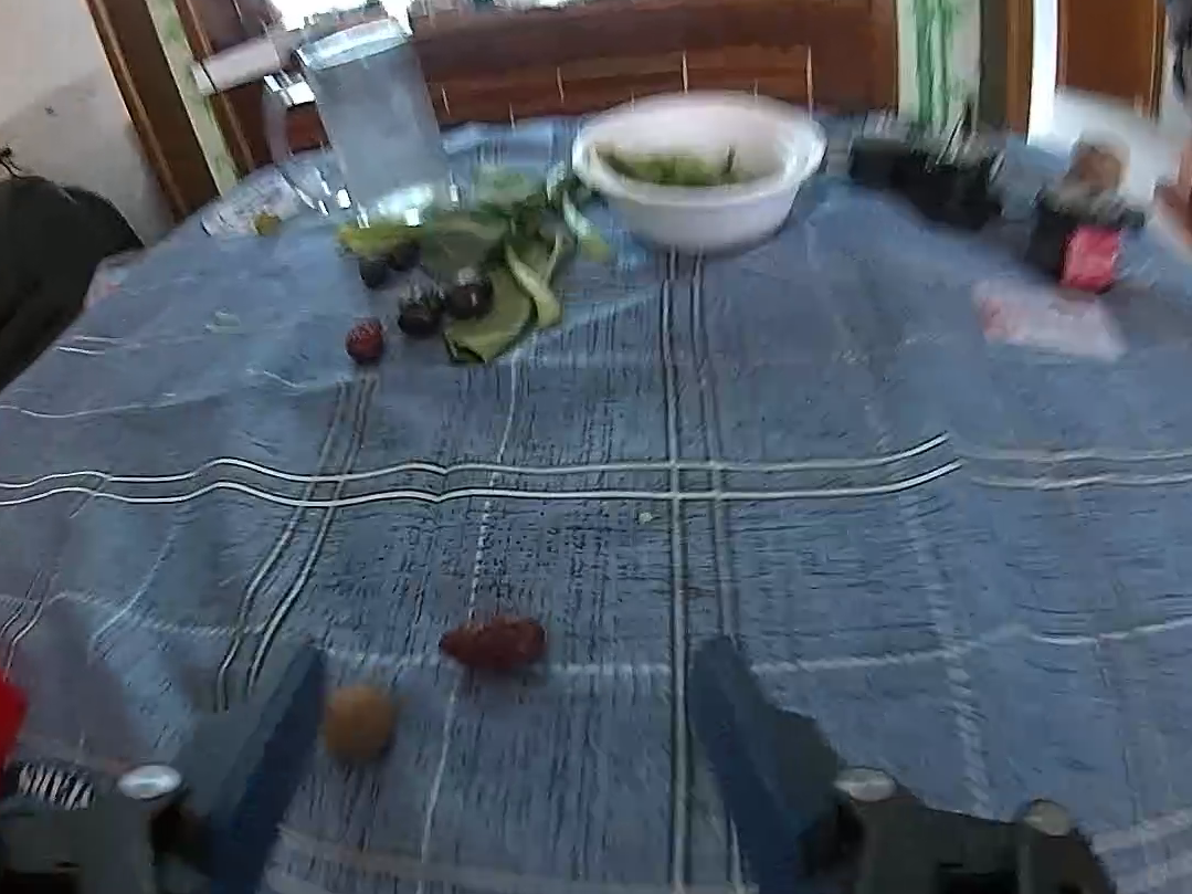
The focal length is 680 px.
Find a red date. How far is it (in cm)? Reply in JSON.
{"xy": [493, 642], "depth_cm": 20.3}
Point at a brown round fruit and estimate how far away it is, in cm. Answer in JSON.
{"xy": [358, 723], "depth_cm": 18.6}
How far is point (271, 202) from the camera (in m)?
0.572
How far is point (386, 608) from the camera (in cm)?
23.2
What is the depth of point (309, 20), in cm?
105.0
